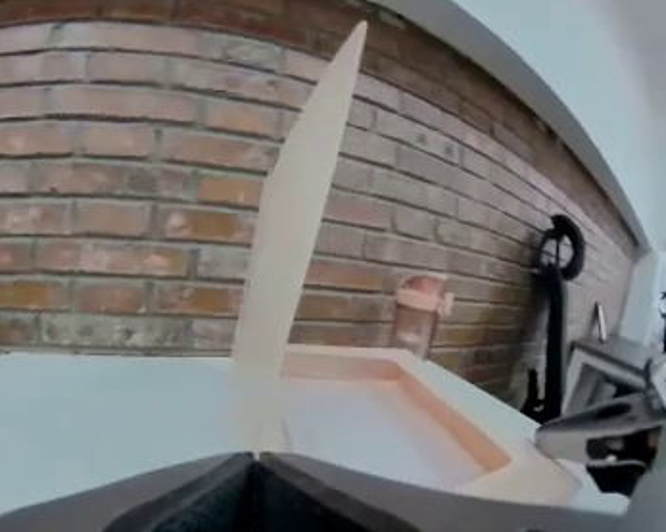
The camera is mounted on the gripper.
1. Looking at this photo, what's the depth of point x=298, y=402?
34.2 cm.
2. Depth of point x=467, y=141 from the viewer?
That's 66.4 cm.
3. what depth is point x=177, y=271 at
That's 38.6 cm.
4. Say the depth of point x=450, y=154.
It's about 63.8 cm away.
